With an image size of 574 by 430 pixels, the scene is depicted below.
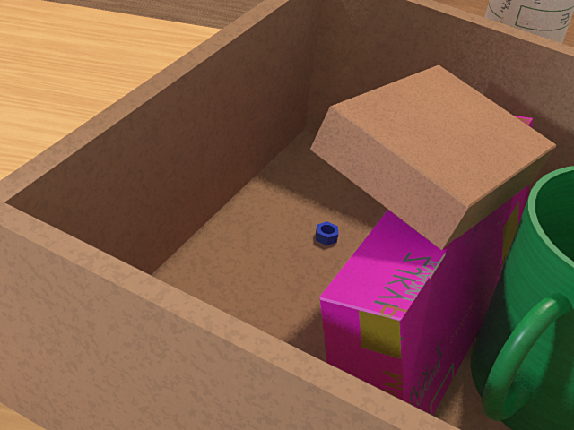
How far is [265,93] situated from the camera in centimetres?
52.5

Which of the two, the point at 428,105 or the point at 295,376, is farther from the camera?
the point at 428,105

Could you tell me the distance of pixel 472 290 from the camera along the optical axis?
1.435 feet

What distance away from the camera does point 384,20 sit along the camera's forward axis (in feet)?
1.75

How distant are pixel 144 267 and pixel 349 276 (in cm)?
14.1

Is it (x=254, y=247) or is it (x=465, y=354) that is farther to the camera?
(x=254, y=247)

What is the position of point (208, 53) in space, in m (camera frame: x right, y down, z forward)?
(-0.040, -0.083, 0.446)

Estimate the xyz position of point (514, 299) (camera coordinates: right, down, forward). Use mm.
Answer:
(105, 39, 401)

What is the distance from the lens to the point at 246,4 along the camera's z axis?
272.2cm

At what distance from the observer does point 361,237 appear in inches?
20.77

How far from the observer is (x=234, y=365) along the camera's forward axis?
0.30m

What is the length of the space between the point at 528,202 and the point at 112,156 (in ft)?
0.63

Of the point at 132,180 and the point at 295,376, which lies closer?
the point at 295,376

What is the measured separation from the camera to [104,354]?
0.34 meters

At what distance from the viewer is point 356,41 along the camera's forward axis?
551mm

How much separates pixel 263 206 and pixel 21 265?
0.729 ft

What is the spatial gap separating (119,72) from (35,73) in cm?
6.1

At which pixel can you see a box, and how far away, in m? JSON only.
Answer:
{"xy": [432, 151], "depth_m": 0.398}

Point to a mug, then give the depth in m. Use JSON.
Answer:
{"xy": [513, 297], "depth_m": 0.402}
